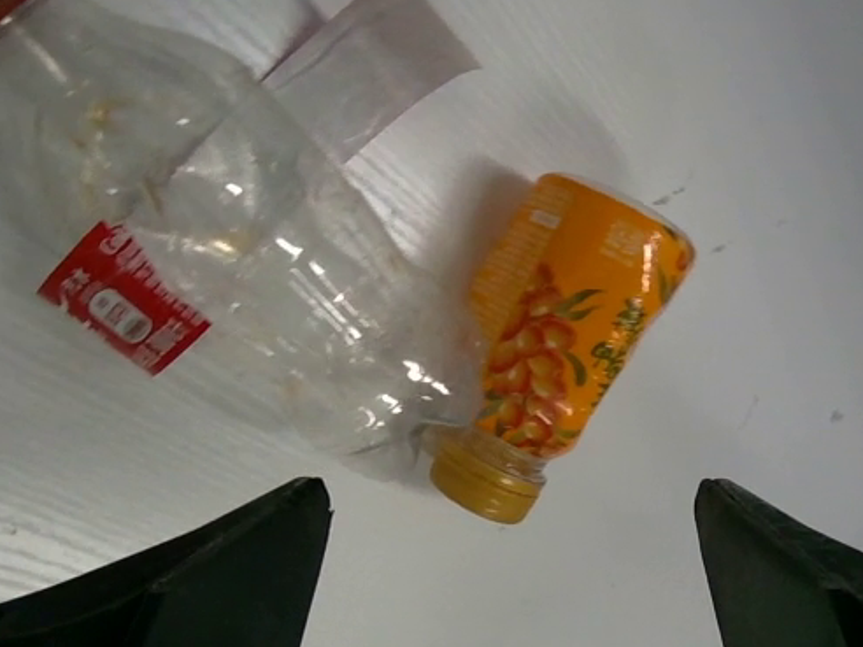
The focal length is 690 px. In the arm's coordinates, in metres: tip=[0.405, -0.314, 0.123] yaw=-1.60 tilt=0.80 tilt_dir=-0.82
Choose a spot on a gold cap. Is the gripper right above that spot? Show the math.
Gold cap: at (467, 479)
Where the gripper would land: (400, 415)
Gap right in the image ≈ 0.032 m
Gap up in the image ≈ -0.037 m
Image right, in the arm's axes = (cos(yaw), sin(yaw)) = (cos(-1.60), sin(-1.60)) = (-0.029, -1.000)
Image up, in the arm's axes = (-sin(yaw), cos(yaw)) = (1.000, -0.029)
Move = gap right * image right + gap up * image up = 0.032 * (-0.029, -1.000) + (-0.037) * (1.000, -0.029) = (-0.038, -0.031) m
Target = tip + move = (0.405, -0.314) + (-0.038, -0.031) = (0.367, -0.345) m
Distance to move = sqrt((-0.038)^2 + (-0.031)^2) = 0.049 m
Lined up (within 0.02 m)? 0.049 >= 0.02, so no
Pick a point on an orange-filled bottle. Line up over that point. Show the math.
Orange-filled bottle: at (588, 265)
Where the gripper would land: (400, 415)
Gap right in the image ≈ 0.066 m
Gap up in the image ≈ 0.035 m
Image right, in the arm's axes = (cos(yaw), sin(yaw)) = (cos(-1.60), sin(-1.60)) = (-0.029, -1.000)
Image up, in the arm's axes = (-sin(yaw), cos(yaw)) = (1.000, -0.029)
Move = gap right * image right + gap up * image up = 0.066 * (-0.029, -1.000) + 0.035 * (1.000, -0.029) = (0.033, -0.067) m
Target = tip + move = (0.405, -0.314) + (0.033, -0.067) = (0.438, -0.381) m
Distance to move = sqrt(0.033^2 + (-0.067)^2) = 0.075 m
Lined up before moving (within 0.02 m)? 0.075 >= 0.02, so no
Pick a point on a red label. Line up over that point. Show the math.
Red label: at (107, 286)
Where the gripper would land: (400, 415)
Gap right in the image ≈ -0.062 m
Gap up in the image ≈ 0.041 m
Image right, in the arm's axes = (cos(yaw), sin(yaw)) = (cos(-1.60), sin(-1.60)) = (-0.029, -1.000)
Image up, in the arm's axes = (-sin(yaw), cos(yaw)) = (1.000, -0.029)
Move = gap right * image right + gap up * image up = -0.062 * (-0.029, -1.000) + 0.041 * (1.000, -0.029) = (0.043, 0.061) m
Target = tip + move = (0.405, -0.314) + (0.043, 0.061) = (0.448, -0.253) m
Distance to move = sqrt(0.043^2 + 0.061^2) = 0.075 m
Lined up before moving (within 0.02 m)? 0.075 >= 0.02, so no
